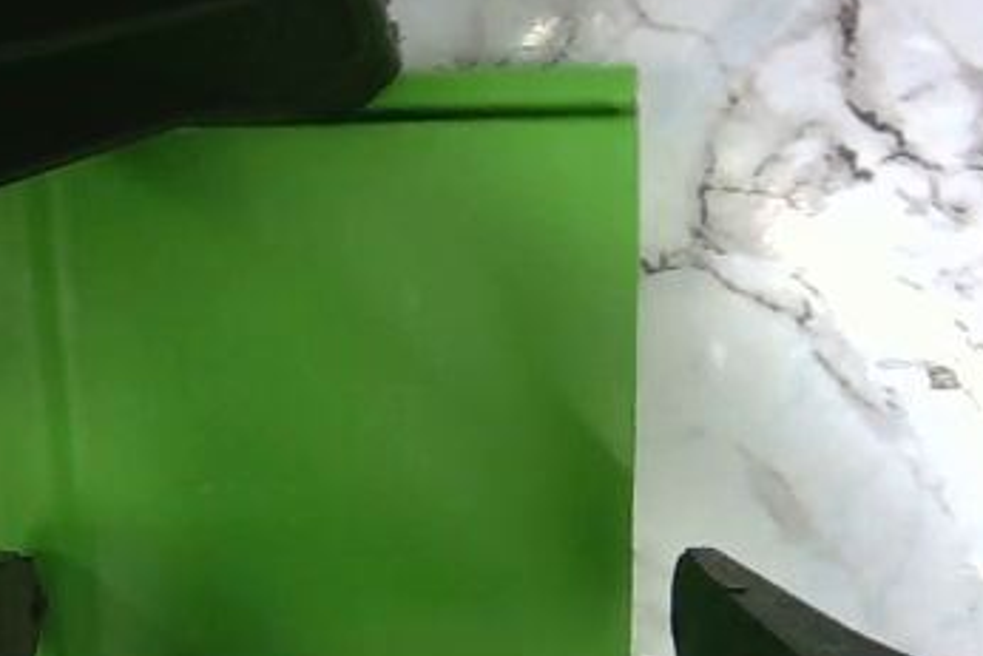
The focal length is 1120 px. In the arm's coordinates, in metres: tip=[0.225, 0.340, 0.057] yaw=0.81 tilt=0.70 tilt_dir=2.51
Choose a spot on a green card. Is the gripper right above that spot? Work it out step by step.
Green card: pixel (282, 384)
Spot straight below the gripper: (351, 573)
Offset right in the picture ≈ -0.008 m
Offset up in the picture ≈ 0.026 m
Picture right, in the arm's axes = (cos(yaw), sin(yaw)) = (cos(0.81), sin(0.81)) = (0.689, 0.724)
Picture up, in the arm's axes = (-sin(yaw), cos(yaw)) = (-0.724, 0.689)
Move = offset right · picture right + offset up · picture up = -0.008 · (0.689, 0.724) + 0.026 · (-0.724, 0.689) = (-0.024, 0.012) m
Target = tip + move = (0.225, 0.340) + (-0.024, 0.012) = (0.201, 0.352) m
Length of the move = √((-0.024)² + 0.012²) = 0.027 m
Lined up (within 0.02 m)? 0.027 ≥ 0.02, so no
